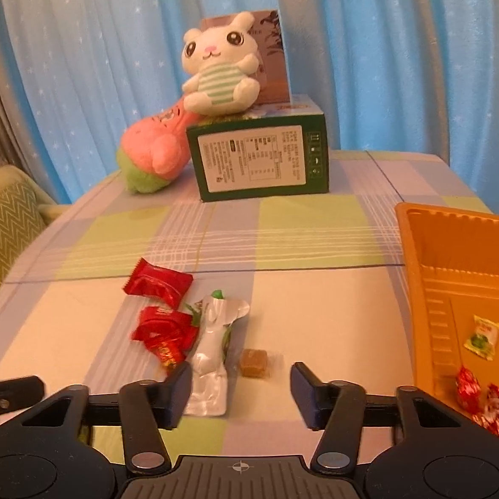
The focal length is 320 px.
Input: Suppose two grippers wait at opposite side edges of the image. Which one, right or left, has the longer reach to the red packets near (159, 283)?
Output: right
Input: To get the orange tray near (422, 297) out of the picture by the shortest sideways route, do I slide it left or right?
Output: right
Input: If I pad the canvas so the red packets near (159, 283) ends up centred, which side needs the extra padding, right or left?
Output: left
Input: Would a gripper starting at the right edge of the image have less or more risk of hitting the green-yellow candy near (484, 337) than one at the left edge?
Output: more
